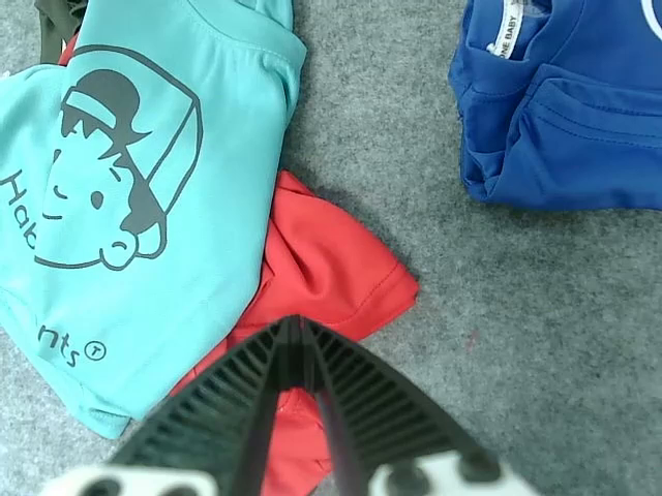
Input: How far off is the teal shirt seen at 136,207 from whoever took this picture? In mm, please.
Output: ~256 millimetres
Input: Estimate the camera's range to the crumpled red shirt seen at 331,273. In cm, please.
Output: ~24.3 centimetres
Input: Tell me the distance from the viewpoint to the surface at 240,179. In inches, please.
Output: ~9.7 inches
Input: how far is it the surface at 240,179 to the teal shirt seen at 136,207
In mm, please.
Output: ~62 millimetres
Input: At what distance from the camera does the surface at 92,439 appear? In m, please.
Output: ~0.288 metres
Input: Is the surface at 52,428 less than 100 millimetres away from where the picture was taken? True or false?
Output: false
